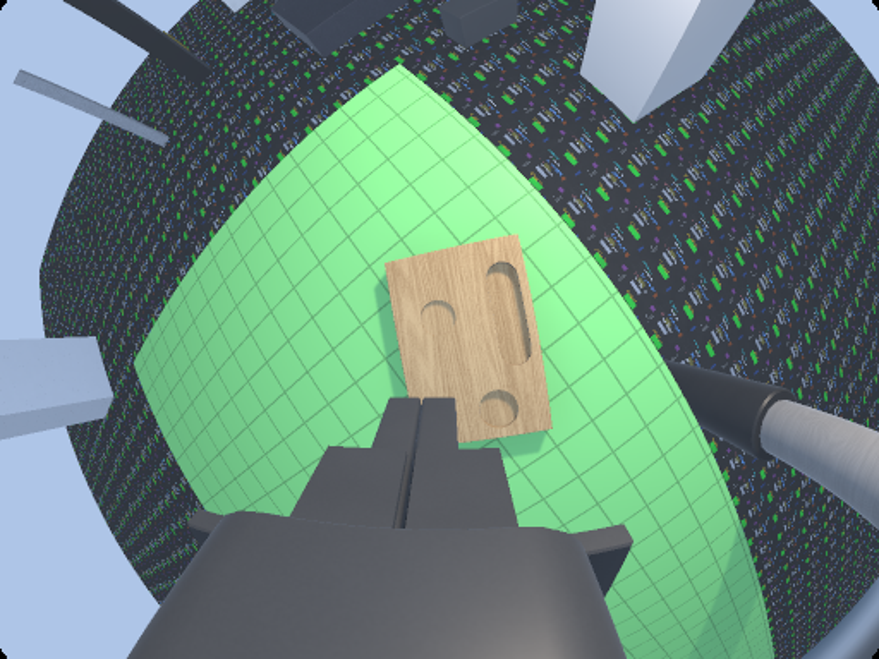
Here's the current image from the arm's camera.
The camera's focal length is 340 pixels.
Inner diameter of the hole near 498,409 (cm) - 3.7 cm
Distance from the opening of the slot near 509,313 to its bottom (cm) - 0.8 cm
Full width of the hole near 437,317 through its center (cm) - 3.3 cm
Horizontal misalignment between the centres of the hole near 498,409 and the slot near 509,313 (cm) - 8.9 cm
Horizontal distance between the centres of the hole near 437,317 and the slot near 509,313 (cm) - 6.6 cm
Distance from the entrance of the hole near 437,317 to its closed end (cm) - 0.4 cm
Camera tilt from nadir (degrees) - 11 deg
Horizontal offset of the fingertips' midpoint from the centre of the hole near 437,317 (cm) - 4.9 cm
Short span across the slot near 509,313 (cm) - 2.9 cm
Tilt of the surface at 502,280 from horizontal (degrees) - 0 deg
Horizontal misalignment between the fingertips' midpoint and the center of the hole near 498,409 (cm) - 5.4 cm
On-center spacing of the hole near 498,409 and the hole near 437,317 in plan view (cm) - 10.2 cm
